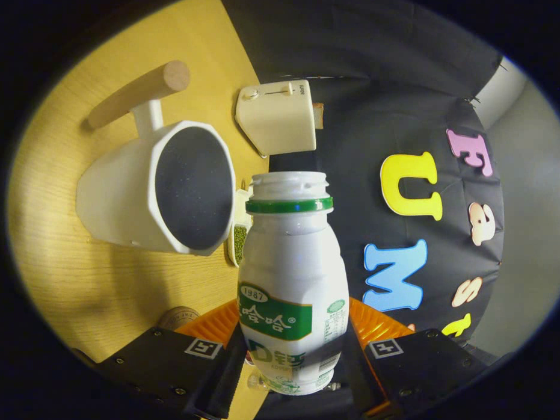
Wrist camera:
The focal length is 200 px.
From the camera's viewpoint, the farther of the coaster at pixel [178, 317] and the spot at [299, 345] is the coaster at pixel [178, 317].
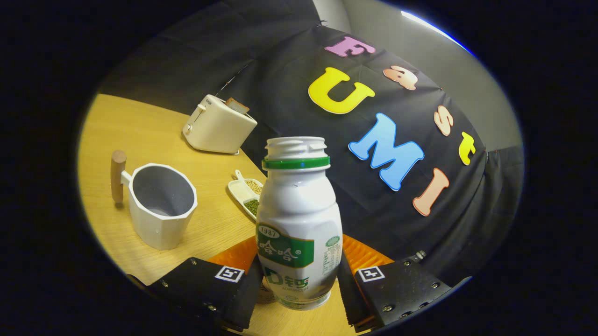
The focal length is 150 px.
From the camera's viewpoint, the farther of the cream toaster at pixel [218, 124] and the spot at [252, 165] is the spot at [252, 165].
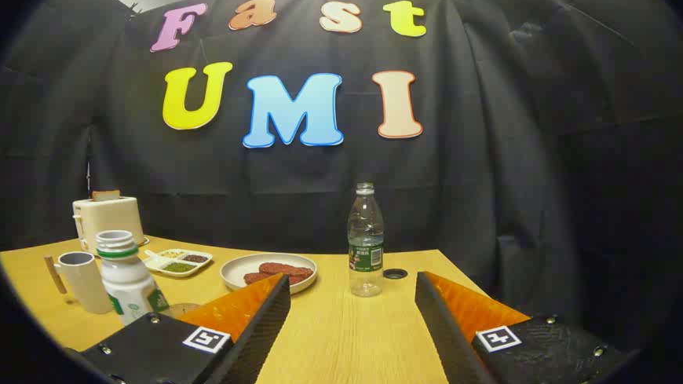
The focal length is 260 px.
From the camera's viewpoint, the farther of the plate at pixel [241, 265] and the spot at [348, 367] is the plate at pixel [241, 265].
